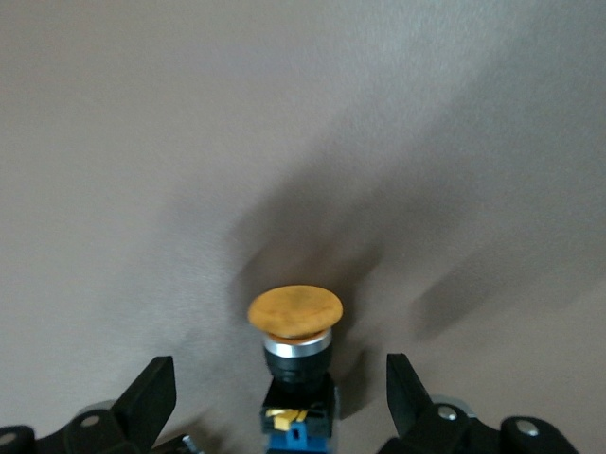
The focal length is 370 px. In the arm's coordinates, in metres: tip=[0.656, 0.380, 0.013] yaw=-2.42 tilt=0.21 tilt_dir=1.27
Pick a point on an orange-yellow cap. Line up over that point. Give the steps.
Orange-yellow cap: at (294, 311)
Where the gripper would land: (281, 361)
Gap right in the image ≈ 0.008 m
Gap up in the image ≈ 0.027 m
Image right, in the arm's axes = (cos(yaw), sin(yaw)) = (cos(-2.42), sin(-2.42)) = (-0.751, -0.661)
Image up, in the arm's axes = (-sin(yaw), cos(yaw)) = (0.661, -0.751)
Move = gap right × image right + gap up × image up = 0.008 × (-0.751, -0.661) + 0.027 × (0.661, -0.751) = (0.012, -0.026) m
New position = tip + move = (0.656, 0.380) + (0.012, -0.026) = (0.668, 0.354) m
Distance to move = √(0.012² + (-0.026)²) = 0.029 m
Lined up before the move (within 0.02 m)? 0.029 ≥ 0.02, so no
